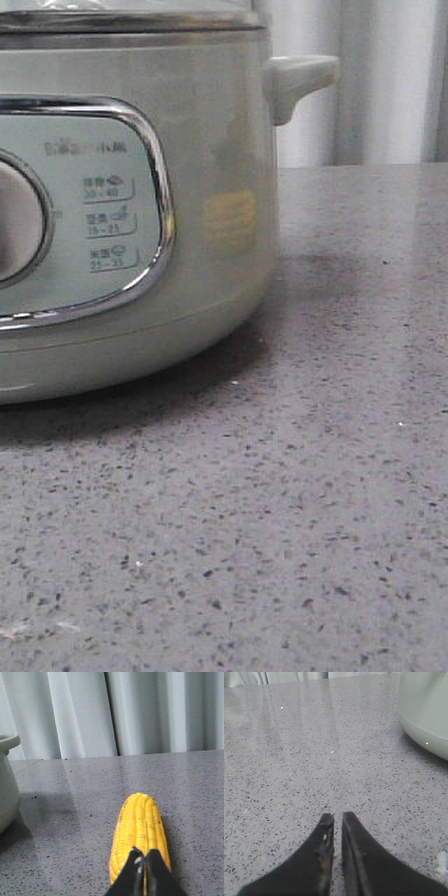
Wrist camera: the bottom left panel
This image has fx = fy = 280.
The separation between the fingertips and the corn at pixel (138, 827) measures 0.134 meters.
